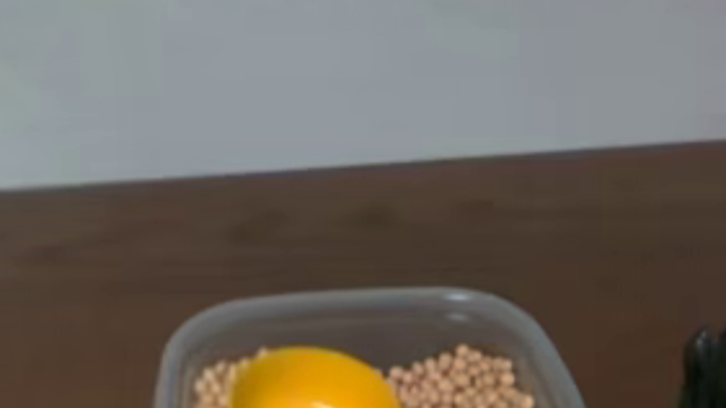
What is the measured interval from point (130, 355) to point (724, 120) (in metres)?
0.49

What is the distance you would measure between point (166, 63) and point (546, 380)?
1.229 ft

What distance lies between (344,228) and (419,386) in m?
0.21

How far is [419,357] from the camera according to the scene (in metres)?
0.39

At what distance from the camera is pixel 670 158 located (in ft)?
2.21

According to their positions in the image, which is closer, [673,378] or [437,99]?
[673,378]

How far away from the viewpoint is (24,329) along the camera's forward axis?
473 millimetres

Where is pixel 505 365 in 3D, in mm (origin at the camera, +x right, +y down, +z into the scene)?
(58, 68, 374)

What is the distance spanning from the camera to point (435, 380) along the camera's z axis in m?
0.38

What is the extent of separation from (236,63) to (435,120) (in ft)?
0.52

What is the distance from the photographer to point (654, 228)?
58.6 cm

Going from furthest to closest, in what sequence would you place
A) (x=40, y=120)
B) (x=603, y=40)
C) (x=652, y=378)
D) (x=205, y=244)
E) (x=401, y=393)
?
(x=603, y=40) → (x=40, y=120) → (x=205, y=244) → (x=652, y=378) → (x=401, y=393)

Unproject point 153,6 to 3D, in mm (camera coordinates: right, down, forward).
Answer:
(-150, -141, 578)

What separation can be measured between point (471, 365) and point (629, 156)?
354mm

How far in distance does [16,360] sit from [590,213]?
0.39 m

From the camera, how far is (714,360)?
0.09 m

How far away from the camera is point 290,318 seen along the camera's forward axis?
1.238 ft

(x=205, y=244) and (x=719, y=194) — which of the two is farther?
(x=719, y=194)

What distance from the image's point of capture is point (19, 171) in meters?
0.62

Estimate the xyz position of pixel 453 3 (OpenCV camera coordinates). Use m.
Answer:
(0.063, -0.146, 0.615)

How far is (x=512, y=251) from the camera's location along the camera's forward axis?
55.7 cm

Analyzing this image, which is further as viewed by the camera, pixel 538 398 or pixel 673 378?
pixel 673 378

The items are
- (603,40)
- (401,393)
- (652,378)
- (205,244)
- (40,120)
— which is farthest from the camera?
(603,40)
